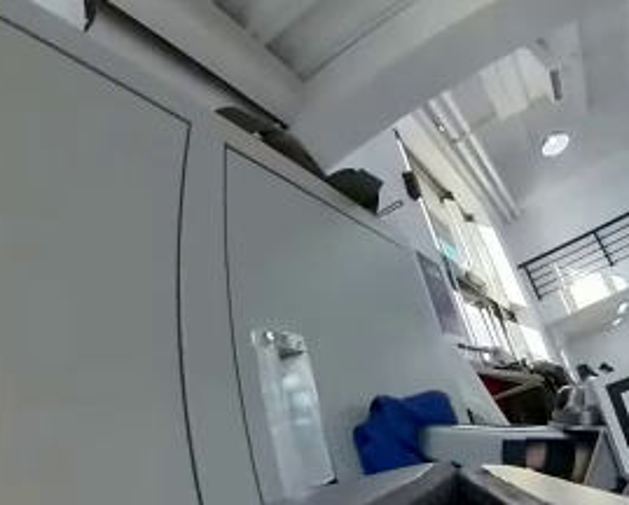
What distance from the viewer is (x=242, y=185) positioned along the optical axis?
0.915ft

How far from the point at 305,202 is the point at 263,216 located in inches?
2.56

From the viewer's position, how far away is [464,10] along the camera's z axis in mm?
963

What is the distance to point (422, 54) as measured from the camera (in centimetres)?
107.0

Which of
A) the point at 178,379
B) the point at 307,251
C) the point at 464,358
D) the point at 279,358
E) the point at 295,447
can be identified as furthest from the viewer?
the point at 464,358

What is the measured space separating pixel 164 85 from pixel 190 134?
0.045m

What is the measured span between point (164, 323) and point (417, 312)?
29.6 centimetres

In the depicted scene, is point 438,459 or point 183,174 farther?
point 183,174

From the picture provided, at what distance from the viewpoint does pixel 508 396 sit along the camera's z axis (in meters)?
0.950

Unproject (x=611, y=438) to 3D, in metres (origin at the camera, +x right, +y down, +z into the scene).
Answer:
(0.166, 0.110, 0.137)

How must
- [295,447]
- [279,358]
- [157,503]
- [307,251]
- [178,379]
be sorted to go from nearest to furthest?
1. [157,503]
2. [178,379]
3. [295,447]
4. [279,358]
5. [307,251]

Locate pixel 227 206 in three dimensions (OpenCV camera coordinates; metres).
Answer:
(-0.059, -0.031, 0.255)

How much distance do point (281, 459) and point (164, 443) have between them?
2.53 inches

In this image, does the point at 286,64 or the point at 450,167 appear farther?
the point at 450,167

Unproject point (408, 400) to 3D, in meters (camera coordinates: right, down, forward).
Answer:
(0.063, 0.108, 0.237)

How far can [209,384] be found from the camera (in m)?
0.177

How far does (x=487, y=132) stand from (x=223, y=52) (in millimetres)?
4604

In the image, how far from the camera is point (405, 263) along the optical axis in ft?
1.462

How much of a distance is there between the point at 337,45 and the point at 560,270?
562.2 cm

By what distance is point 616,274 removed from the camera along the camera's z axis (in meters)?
4.392

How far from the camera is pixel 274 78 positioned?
1.250 metres

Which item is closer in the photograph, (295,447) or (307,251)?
(295,447)

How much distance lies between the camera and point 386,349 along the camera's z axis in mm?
311
